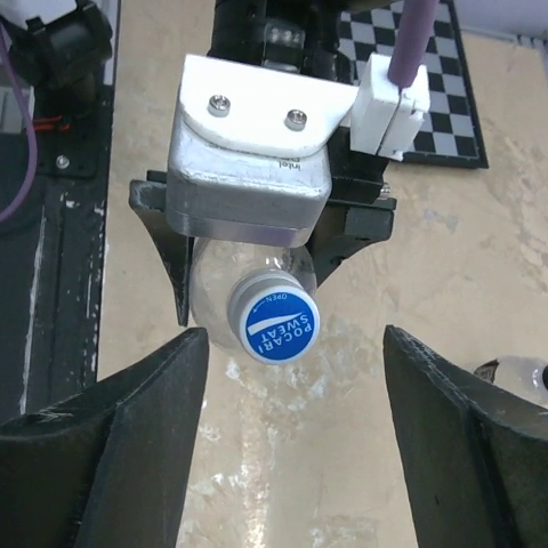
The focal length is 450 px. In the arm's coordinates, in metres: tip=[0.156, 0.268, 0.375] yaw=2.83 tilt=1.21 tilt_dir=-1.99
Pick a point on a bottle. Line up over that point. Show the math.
Bottle: pixel (534, 379)
Spot straight below the gripper: (290, 337)
Error right in the image ≈ 0.315 m
Error up in the image ≈ 0.016 m (measured parallel to the ground, though from here the point appears below the landing spot)
Image right, in the arm's axes = (cos(yaw), sin(yaw)) = (cos(2.83), sin(2.83)) = (-0.952, 0.307)
Image up, in the arm's axes = (-sin(yaw), cos(yaw)) = (-0.307, -0.952)
Move = error right · image right + error up · image up = 0.315 · (-0.952, 0.307) + 0.016 · (-0.307, -0.952) = (-0.305, 0.081) m
New position = tip + move = (0.156, 0.268) + (-0.305, 0.081) = (-0.149, 0.349) m
Distance to move = √((-0.305)² + 0.081²) = 0.316 m
Lined up to begin with (within 0.02 m)? 0.316 ≥ 0.02, so no
